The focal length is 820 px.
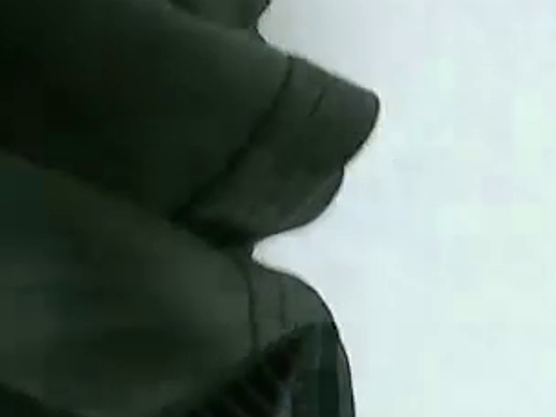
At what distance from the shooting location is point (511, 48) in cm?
18.5

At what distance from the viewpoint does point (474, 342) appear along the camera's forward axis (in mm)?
197

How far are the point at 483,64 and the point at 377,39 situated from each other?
25mm

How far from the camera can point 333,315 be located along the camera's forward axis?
191mm

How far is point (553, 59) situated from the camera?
0.19 metres

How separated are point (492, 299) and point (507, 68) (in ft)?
0.18

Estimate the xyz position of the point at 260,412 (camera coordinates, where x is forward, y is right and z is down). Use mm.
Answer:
(110, -2, 27)

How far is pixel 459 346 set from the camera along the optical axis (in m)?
0.20

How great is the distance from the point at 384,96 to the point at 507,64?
0.097 feet

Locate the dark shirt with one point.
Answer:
(0, 161)

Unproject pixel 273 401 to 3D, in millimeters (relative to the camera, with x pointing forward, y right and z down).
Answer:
(112, -1, 26)

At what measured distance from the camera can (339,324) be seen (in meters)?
0.19

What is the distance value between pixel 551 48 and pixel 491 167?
0.03 metres

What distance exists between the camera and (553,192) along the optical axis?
0.19 meters

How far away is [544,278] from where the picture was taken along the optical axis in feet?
0.64
